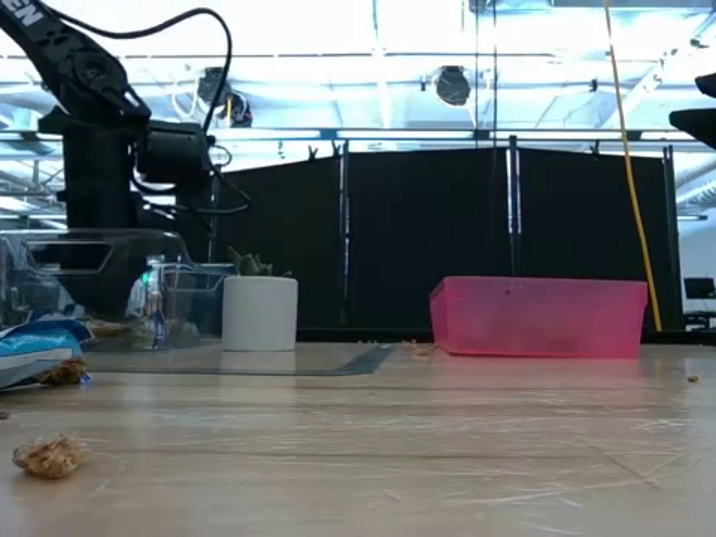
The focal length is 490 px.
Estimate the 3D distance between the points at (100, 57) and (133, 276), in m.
0.212
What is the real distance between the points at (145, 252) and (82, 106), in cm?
17.5
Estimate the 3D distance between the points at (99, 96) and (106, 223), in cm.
12.1
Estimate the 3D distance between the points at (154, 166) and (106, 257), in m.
0.118
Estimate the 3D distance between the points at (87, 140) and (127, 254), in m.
0.134
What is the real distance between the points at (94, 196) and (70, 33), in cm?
15.6
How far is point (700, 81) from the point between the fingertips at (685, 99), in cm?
2.2
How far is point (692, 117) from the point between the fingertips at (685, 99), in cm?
2.4
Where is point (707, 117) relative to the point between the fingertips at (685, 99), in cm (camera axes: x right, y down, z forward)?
2.8, 0.9, 1.7
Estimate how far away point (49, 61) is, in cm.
44.7
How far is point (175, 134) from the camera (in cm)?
51.7
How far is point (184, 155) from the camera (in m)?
0.511
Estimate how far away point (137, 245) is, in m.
0.426
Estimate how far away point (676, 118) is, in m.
0.393
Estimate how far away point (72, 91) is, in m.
0.458
